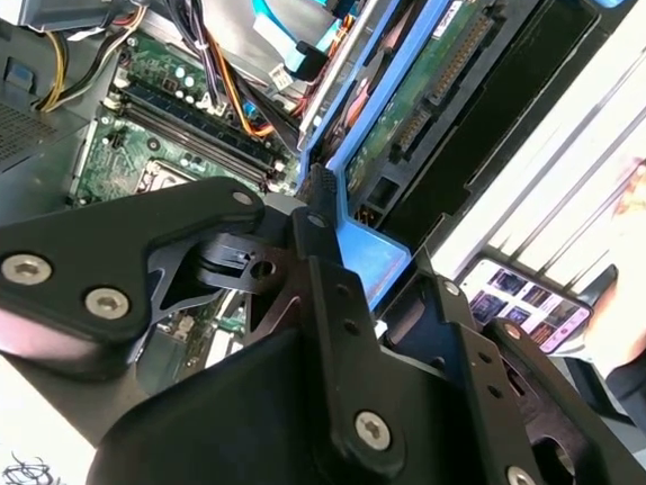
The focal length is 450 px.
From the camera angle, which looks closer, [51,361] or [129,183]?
[51,361]

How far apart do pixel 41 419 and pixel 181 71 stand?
0.347 m

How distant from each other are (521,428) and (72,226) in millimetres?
86

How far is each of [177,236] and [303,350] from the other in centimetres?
3.3

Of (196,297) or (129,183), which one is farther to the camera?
(129,183)

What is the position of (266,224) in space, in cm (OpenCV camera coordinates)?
(-1.4, -0.5, 11.4)

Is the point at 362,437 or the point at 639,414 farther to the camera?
the point at 639,414

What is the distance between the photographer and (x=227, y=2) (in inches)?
14.02

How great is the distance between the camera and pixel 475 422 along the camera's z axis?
0.075 m

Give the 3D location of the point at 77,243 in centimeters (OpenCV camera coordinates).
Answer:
(-4.1, 0.0, 7.4)

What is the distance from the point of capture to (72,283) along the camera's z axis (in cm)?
6.7

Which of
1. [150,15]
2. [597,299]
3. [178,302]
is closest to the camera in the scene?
[178,302]

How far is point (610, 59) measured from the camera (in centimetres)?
37.4

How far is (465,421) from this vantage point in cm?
7.7

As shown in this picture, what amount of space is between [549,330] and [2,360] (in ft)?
1.788

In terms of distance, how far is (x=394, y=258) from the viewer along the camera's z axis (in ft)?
0.460

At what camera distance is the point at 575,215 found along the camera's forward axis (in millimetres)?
446

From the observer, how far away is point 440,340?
0.344ft

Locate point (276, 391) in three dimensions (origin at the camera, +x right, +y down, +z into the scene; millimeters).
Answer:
(-7, 23, 70)

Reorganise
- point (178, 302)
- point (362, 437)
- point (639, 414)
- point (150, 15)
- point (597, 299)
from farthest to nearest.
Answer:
point (639, 414), point (597, 299), point (150, 15), point (178, 302), point (362, 437)

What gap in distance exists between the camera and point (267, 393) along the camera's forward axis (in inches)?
2.70

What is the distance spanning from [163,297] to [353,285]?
0.142ft
